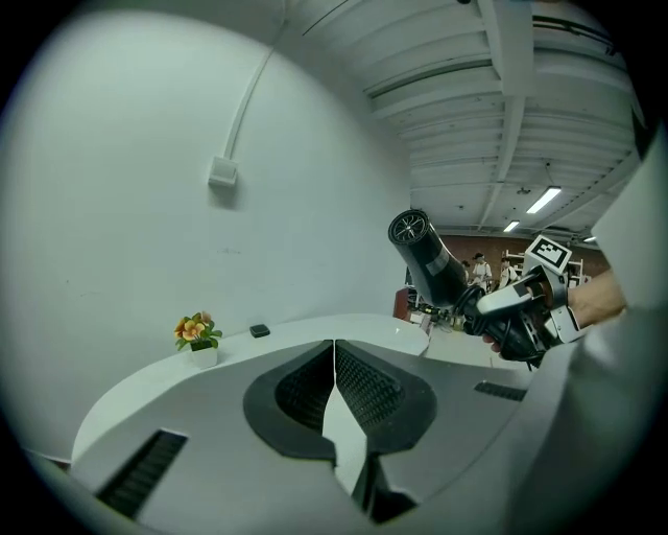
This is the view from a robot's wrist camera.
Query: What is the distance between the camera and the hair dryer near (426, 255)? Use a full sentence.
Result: The hair dryer near (426, 255) appears at a camera distance of 15.3 cm.
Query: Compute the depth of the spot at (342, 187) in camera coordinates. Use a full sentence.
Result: Measured from the camera, the spot at (342, 187) is 85.9 cm away.
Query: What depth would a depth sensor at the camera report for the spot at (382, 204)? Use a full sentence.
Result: The z-distance from the camera to the spot at (382, 204) is 123.4 cm.
